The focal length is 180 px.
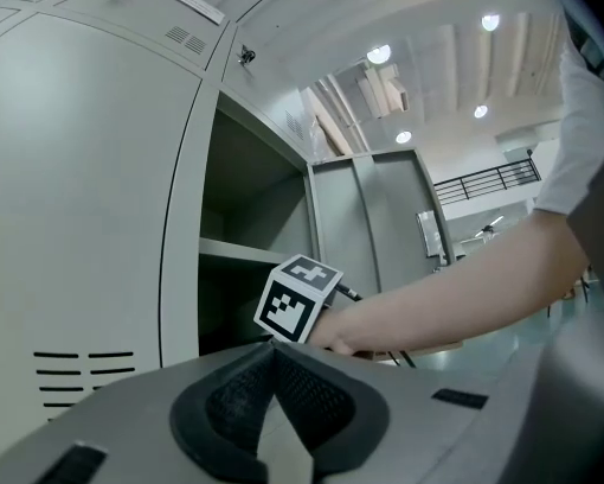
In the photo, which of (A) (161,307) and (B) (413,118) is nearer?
(A) (161,307)

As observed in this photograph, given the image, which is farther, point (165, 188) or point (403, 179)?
point (403, 179)

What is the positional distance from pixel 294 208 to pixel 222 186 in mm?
208

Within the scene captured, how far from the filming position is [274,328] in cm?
17.7

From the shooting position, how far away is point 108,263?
74 mm

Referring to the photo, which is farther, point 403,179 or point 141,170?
point 403,179

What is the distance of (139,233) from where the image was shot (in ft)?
0.313

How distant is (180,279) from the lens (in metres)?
0.116

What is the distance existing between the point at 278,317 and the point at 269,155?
0.318 metres

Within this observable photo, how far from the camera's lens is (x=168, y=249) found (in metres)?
0.113

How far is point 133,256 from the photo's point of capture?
0.291 ft

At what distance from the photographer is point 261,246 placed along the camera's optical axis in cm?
50.4

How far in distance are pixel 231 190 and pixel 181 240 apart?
392 mm

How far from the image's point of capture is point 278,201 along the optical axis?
0.489m

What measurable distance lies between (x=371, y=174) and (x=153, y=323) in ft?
1.380

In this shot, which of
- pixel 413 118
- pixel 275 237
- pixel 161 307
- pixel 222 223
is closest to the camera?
pixel 161 307

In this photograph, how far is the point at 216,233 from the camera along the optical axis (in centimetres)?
58.8

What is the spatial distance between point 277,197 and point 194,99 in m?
0.343

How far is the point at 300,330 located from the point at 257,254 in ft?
0.461

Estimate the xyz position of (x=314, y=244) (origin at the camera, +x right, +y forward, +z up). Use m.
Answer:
(0.025, 0.365, -0.006)

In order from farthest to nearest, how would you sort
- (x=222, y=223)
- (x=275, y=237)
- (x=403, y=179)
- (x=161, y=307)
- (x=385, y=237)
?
(x=222, y=223) > (x=275, y=237) > (x=403, y=179) > (x=385, y=237) > (x=161, y=307)

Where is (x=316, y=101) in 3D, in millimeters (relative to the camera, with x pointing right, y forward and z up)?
(460, 3748, 3362)

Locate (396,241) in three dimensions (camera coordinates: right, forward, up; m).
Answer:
(0.177, 0.325, 0.002)
